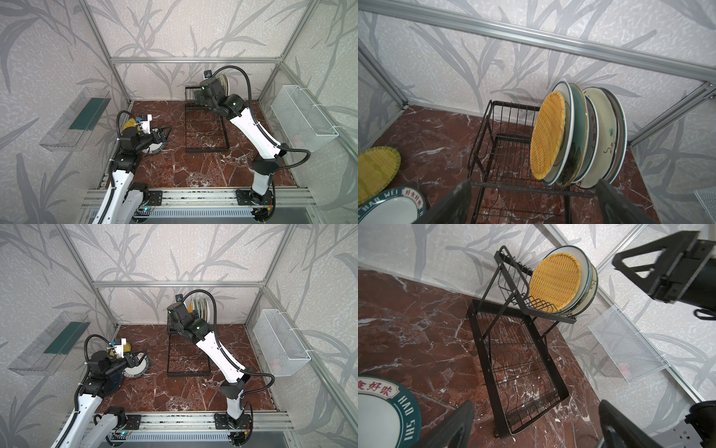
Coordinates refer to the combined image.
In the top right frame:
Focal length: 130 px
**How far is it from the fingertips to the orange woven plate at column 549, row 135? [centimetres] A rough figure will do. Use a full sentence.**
Measured at the fingertips, my distance to the orange woven plate at column 549, row 135 is 17 centimetres.

